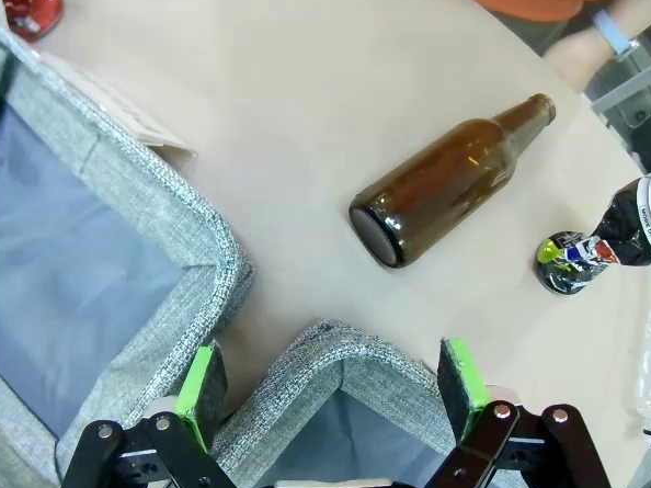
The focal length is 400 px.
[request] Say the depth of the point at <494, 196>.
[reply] 11.5 inches
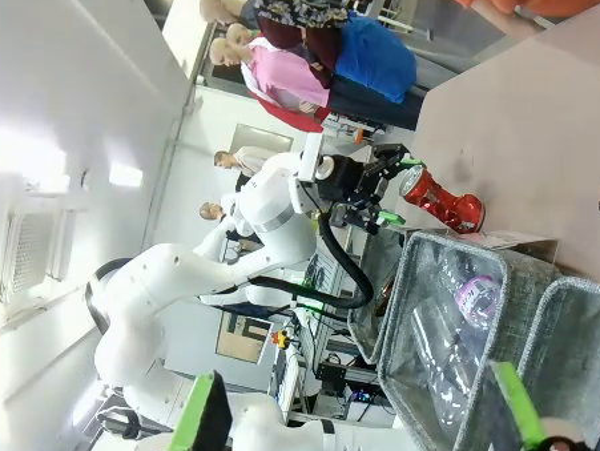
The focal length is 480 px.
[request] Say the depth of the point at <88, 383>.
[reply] 166.4 inches
